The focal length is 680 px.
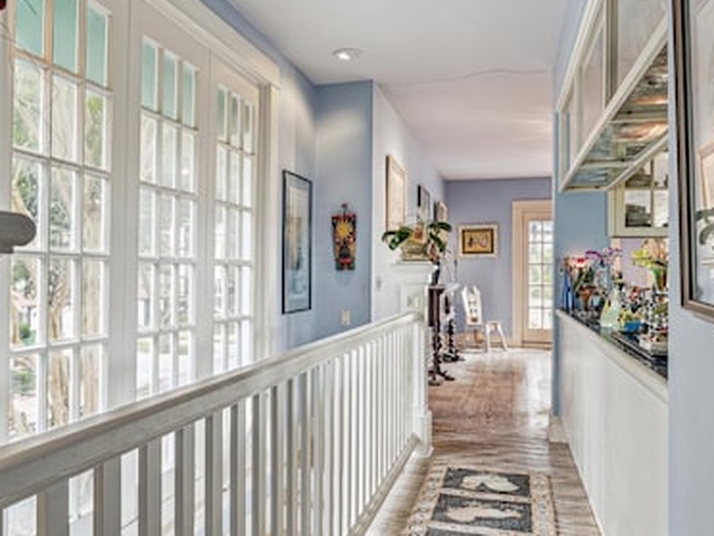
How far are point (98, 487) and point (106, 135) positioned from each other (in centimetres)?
190

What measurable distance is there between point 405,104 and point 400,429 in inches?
119

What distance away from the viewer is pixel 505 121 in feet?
20.9

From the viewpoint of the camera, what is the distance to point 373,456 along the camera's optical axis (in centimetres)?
282

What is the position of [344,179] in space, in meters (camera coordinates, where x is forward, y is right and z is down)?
(4.79, -0.10, -0.61)

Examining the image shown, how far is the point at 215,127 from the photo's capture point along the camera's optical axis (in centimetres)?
343

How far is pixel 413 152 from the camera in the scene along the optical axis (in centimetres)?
706

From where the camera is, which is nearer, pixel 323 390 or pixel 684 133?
pixel 684 133

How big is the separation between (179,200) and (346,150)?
77.5 inches

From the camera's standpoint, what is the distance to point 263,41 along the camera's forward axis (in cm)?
390

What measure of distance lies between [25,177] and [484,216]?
889cm

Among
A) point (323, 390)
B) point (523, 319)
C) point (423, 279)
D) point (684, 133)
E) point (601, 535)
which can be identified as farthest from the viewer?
point (523, 319)

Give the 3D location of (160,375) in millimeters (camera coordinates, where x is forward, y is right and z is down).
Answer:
(2853, -854, 467)

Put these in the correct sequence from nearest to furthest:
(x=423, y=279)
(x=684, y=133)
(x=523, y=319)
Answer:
(x=684, y=133) → (x=423, y=279) → (x=523, y=319)

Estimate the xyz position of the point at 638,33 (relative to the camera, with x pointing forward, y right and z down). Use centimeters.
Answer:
(206, 78, -66)

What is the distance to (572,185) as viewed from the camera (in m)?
4.34

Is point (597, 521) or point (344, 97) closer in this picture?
point (597, 521)

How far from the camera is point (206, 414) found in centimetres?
117

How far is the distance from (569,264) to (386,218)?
138 centimetres

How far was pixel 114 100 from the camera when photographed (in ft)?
8.23

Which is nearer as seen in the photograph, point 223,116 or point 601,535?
point 601,535

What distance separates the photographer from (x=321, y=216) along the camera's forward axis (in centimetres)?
480

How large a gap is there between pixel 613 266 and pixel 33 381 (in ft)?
12.3
